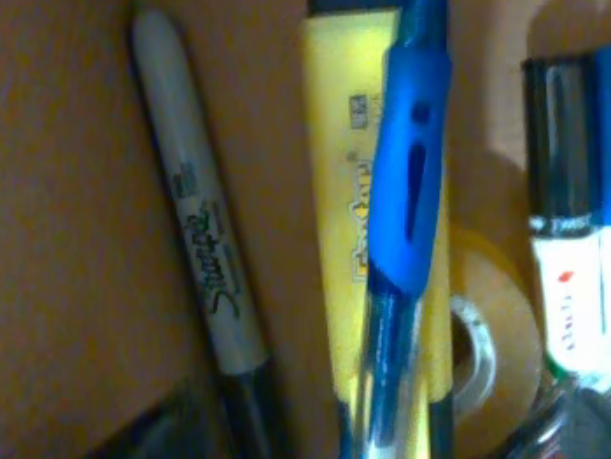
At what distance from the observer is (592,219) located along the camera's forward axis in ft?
0.36

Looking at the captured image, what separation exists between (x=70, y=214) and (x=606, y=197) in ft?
0.34

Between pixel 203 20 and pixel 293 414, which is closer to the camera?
pixel 203 20

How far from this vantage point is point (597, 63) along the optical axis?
0.340ft

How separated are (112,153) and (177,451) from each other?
0.07 meters

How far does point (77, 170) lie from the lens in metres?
0.11

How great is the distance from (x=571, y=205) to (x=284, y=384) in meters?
0.09

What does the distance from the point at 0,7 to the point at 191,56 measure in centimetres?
4.4

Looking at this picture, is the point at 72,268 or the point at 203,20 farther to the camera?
the point at 203,20

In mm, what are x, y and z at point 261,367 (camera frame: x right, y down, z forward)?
(-10, 34, 145)

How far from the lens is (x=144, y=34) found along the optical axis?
129mm

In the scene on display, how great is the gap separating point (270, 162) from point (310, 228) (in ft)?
0.06

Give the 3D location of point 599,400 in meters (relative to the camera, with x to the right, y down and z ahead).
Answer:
(0.044, 0.026, 0.080)

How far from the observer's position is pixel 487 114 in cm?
12.6

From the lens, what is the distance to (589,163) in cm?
10.7

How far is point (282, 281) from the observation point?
0.486 feet

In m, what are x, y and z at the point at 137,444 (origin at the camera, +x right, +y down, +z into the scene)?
(-0.020, 0.027, 0.075)

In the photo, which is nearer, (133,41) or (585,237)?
(585,237)

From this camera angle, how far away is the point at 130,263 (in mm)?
126

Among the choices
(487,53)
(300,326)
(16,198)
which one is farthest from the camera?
(300,326)

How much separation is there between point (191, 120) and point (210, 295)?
4.1cm

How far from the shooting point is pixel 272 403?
148 millimetres

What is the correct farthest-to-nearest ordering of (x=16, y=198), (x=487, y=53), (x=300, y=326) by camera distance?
(x=300, y=326), (x=487, y=53), (x=16, y=198)
